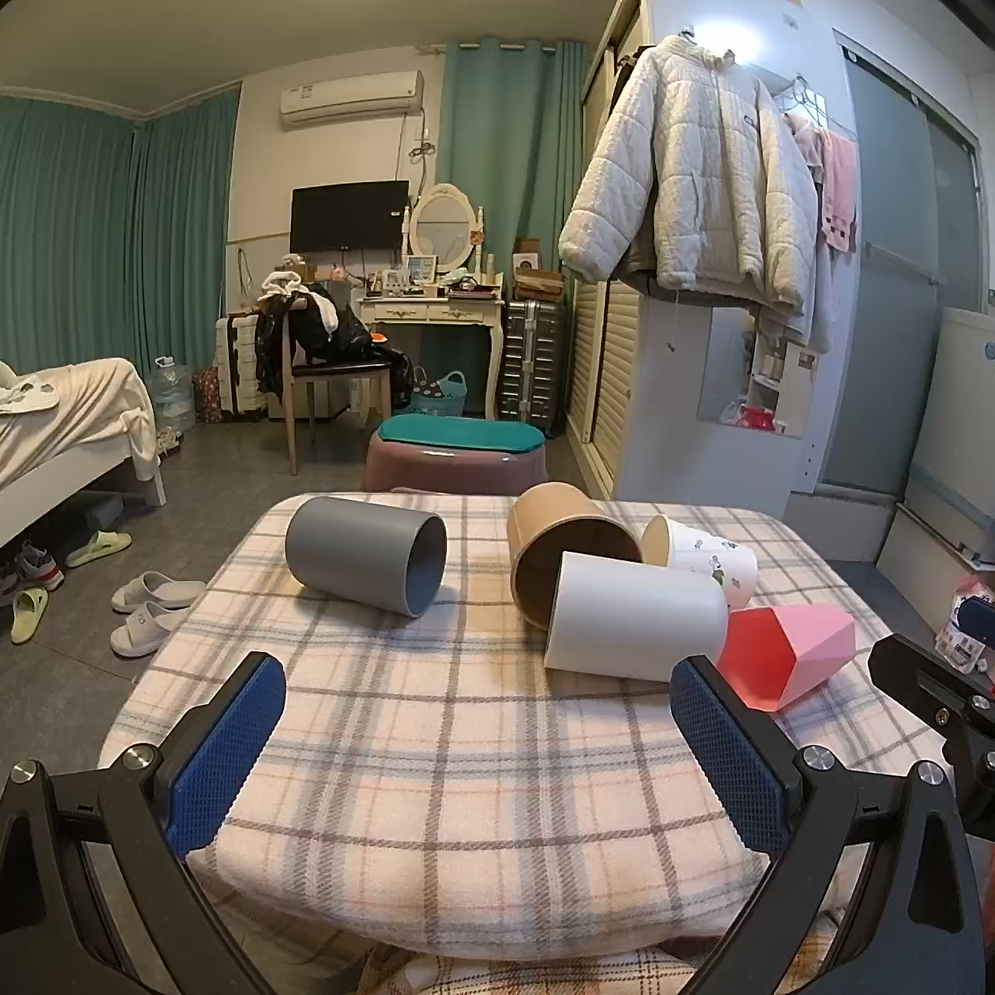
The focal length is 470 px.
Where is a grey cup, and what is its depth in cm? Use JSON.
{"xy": [366, 553], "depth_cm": 29.8}
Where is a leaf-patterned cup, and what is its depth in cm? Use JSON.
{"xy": [705, 559], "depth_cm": 30.3}
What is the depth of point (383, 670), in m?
0.276
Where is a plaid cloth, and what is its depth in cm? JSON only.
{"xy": [433, 751], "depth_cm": 22.5}
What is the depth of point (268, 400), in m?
2.554
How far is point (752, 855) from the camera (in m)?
0.156
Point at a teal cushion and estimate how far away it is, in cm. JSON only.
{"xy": [461, 434], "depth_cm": 86.7}
